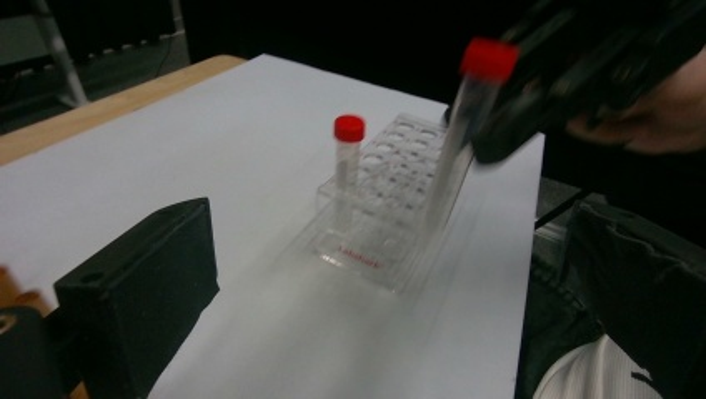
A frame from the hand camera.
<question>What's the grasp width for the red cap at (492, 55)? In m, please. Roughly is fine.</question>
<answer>around 0.02m</answer>
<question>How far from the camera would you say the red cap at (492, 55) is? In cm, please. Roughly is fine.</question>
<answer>around 15cm</answer>
